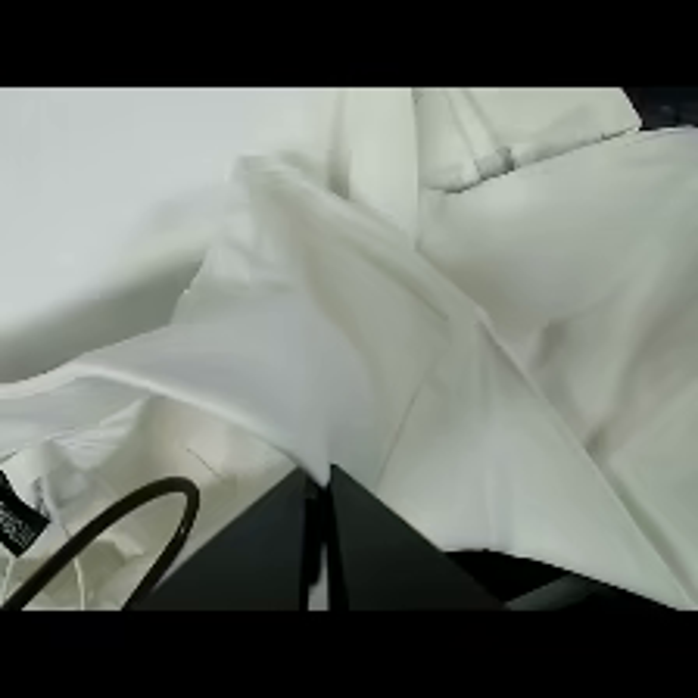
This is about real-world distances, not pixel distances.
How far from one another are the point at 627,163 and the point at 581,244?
0.038m

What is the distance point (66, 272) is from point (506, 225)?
186 millimetres

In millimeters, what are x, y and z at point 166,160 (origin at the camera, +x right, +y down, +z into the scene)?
(-56, -94, 295)

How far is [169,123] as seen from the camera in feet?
0.964

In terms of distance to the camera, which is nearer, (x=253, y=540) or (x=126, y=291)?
(x=253, y=540)

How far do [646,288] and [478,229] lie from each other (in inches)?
3.00

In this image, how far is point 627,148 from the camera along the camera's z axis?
0.977 ft

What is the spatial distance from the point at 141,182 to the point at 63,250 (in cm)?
4.3

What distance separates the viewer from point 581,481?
0.950 feet

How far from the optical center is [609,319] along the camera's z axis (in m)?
0.306

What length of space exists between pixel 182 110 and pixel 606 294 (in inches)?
7.64

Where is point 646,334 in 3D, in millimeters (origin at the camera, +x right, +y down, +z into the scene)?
(147, -23, 307)

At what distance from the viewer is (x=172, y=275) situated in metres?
0.301

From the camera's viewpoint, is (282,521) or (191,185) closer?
(282,521)

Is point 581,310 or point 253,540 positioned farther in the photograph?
point 581,310

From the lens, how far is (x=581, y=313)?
30.6cm

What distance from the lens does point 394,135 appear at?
0.975 ft

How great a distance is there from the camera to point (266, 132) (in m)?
0.296

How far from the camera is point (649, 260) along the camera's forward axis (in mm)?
304

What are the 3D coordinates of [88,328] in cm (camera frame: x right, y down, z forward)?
(-9.1, -2.5, 30.3)

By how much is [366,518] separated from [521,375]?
15.6 cm
